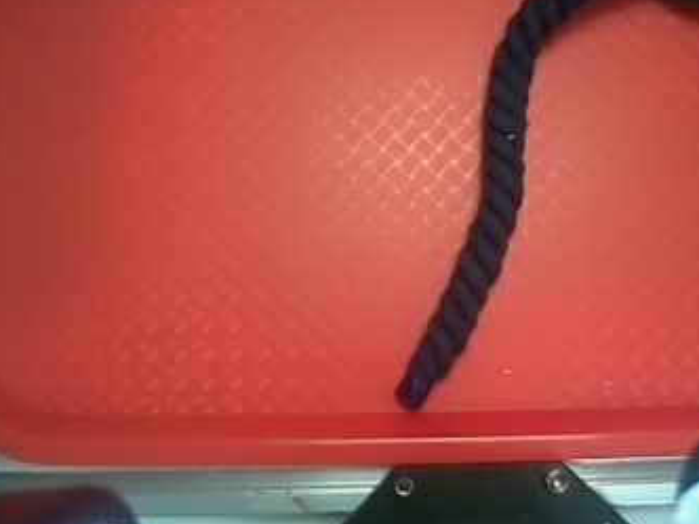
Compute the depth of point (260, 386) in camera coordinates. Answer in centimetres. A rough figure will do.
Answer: 29 cm.
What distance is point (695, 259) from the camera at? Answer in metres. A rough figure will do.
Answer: 0.27 m.
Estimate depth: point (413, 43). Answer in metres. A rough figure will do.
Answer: 0.29 m.
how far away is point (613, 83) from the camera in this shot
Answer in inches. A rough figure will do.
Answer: 11 in.
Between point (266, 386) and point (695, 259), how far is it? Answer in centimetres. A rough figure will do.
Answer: 19 cm.
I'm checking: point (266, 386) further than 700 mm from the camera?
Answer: No.
